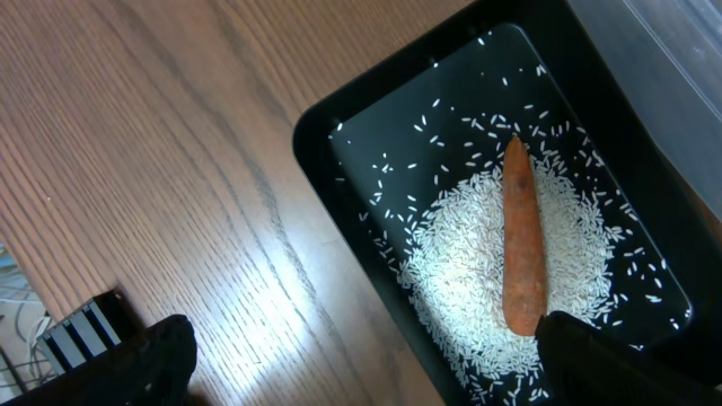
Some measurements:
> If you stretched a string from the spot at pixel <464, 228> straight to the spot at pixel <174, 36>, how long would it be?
Around 259 millimetres.
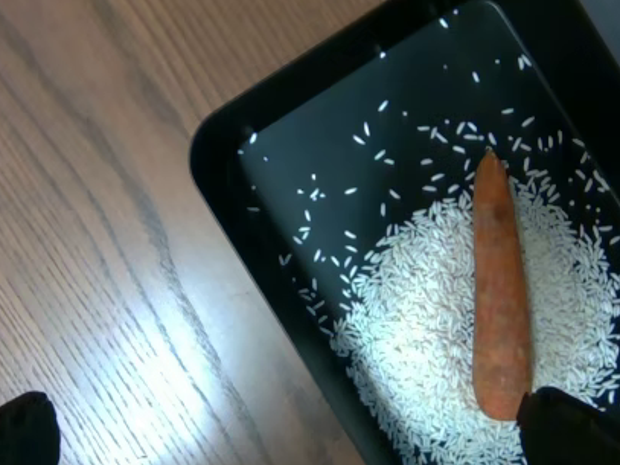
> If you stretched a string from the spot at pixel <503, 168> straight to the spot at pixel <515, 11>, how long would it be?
Around 79 millimetres.
